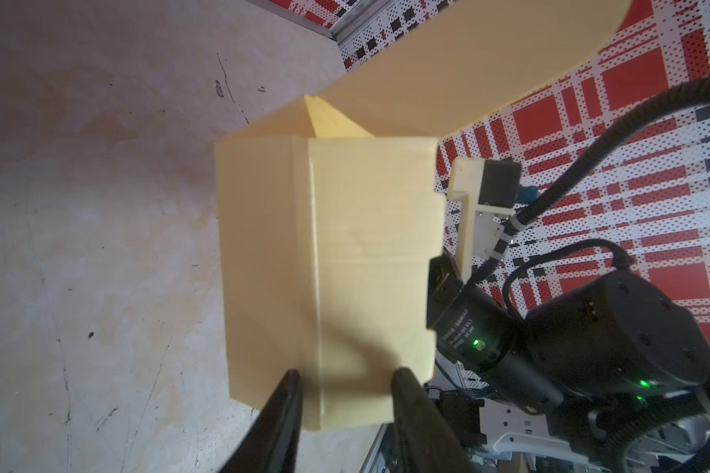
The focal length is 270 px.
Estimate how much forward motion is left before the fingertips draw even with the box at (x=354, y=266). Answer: The box at (x=354, y=266) is 0.4 in ahead.
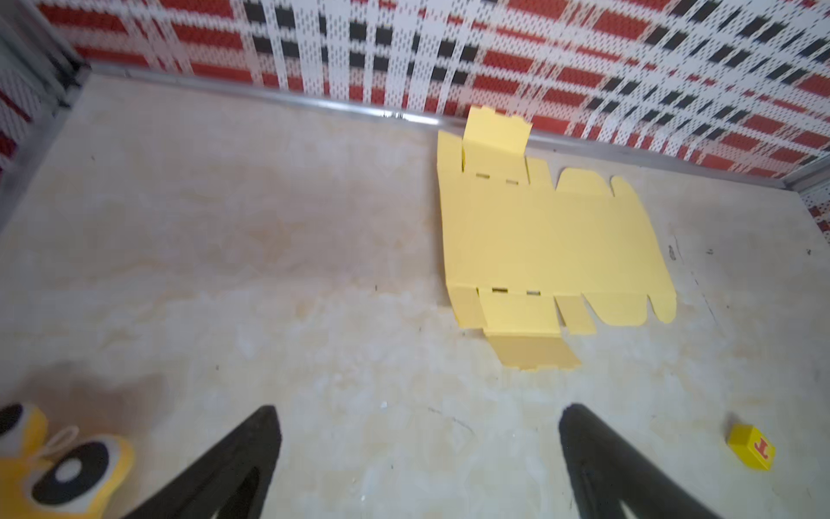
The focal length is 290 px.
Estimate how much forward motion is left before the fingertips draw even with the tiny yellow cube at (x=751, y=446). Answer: The tiny yellow cube at (x=751, y=446) is 5.0 in ahead.
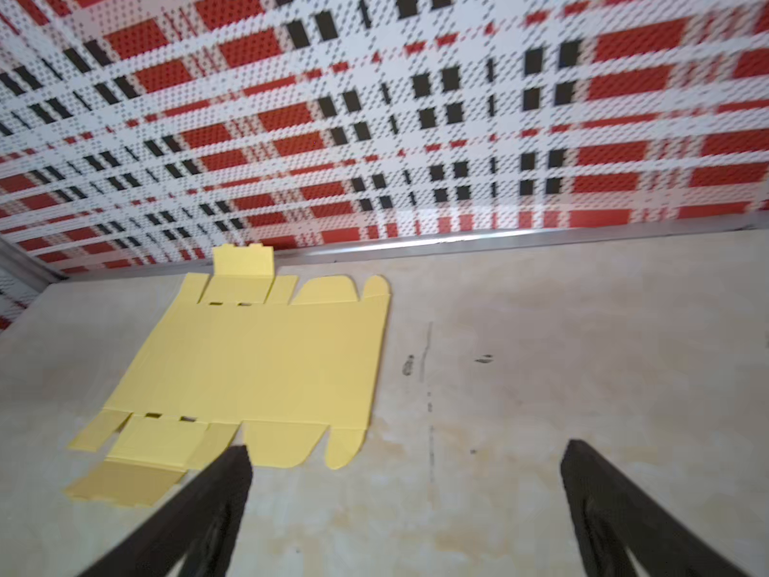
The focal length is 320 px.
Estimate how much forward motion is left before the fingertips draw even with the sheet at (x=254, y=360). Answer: The sheet at (x=254, y=360) is 9.6 in ahead.
